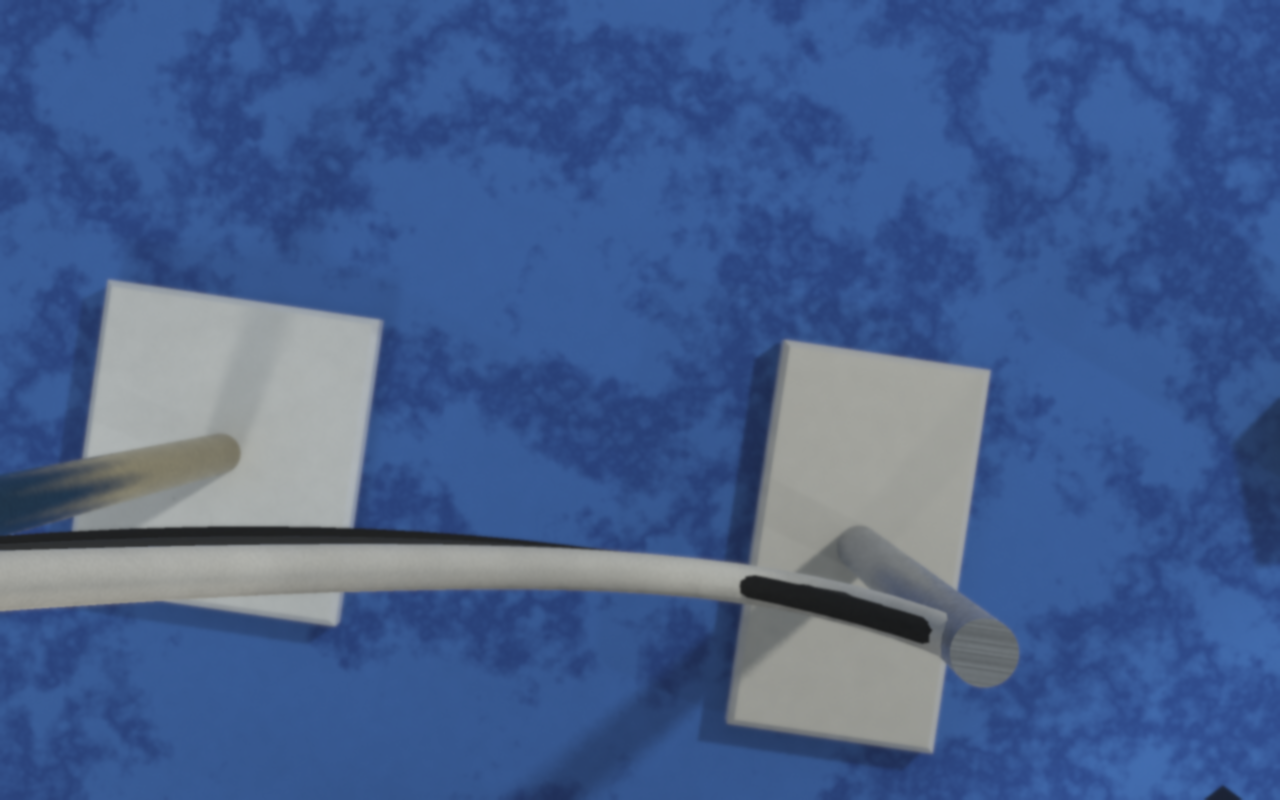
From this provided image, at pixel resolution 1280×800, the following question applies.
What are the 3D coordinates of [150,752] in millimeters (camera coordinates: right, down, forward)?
(-162, 117, 698)

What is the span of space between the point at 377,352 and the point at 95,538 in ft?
0.974

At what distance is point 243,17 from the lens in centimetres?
69.3

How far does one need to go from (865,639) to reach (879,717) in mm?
26

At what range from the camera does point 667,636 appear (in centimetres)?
69.8

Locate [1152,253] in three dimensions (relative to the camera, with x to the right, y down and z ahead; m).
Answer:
(0.169, -0.048, 0.696)

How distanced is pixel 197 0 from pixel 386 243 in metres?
0.101

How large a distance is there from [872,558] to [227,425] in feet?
0.719

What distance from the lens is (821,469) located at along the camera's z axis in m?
0.682

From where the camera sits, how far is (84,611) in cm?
69.7

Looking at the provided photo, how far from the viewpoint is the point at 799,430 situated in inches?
26.84

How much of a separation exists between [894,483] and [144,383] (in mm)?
244

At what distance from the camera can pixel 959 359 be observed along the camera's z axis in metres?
0.696

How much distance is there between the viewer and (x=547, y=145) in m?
0.694

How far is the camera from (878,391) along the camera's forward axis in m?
0.681

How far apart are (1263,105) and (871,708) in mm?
237

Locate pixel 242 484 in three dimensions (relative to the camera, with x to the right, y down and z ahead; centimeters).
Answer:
(-12.8, 2.7, 68.1)

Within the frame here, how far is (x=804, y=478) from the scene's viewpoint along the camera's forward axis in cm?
68.2
